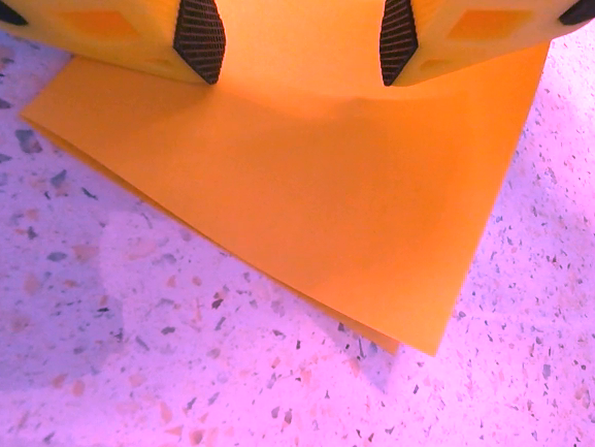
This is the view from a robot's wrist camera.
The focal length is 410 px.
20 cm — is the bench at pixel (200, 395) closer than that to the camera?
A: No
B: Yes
B: Yes
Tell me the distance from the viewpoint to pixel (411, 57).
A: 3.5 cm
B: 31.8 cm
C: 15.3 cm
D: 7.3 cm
D: 7.3 cm
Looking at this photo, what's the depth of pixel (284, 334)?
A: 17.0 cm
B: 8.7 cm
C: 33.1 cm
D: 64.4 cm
B: 8.7 cm
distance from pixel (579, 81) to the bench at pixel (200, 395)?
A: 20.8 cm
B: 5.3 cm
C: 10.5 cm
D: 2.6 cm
A: 20.8 cm
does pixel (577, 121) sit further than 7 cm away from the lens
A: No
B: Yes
B: Yes
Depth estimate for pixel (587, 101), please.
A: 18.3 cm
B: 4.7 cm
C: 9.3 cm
A: 18.3 cm
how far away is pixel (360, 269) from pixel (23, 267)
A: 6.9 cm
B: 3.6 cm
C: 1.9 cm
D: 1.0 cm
A: 6.9 cm
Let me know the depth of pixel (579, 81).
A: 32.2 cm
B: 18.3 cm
B: 18.3 cm
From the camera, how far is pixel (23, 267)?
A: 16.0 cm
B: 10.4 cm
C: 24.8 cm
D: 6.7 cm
D: 6.7 cm
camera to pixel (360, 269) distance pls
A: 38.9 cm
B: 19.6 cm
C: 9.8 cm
C: 9.8 cm
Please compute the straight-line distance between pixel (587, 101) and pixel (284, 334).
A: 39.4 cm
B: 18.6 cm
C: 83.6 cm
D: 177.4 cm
B: 18.6 cm
